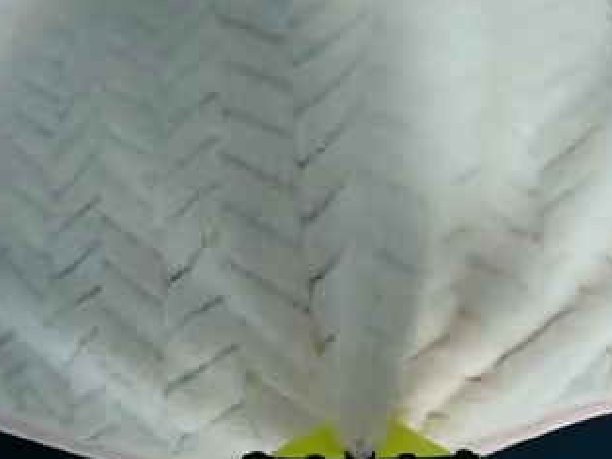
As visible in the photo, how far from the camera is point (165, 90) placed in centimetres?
13.6

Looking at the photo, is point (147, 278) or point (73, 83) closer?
point (147, 278)

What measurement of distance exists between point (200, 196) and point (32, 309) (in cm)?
8.4

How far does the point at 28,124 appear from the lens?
152 millimetres

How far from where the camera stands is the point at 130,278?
0.129 meters

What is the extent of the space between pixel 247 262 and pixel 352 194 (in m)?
0.038

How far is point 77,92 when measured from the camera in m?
0.150

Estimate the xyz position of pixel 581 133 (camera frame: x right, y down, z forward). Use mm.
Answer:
(90, -35, 113)

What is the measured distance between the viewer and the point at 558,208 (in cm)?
11.3

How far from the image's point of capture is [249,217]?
126mm

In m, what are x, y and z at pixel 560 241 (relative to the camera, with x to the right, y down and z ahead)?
(0.079, 0.002, 0.111)

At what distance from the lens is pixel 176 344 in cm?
12.4

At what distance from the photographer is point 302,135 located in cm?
12.6

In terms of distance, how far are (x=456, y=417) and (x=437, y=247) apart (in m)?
0.052

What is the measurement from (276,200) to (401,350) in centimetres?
5.8

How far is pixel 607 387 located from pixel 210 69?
174 millimetres

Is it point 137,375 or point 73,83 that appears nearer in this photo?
point 137,375

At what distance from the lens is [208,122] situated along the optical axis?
13.1 cm

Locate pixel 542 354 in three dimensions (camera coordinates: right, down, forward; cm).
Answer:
(7.1, 3.7, 10.6)

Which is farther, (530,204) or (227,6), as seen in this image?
(227,6)

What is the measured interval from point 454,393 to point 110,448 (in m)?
0.124
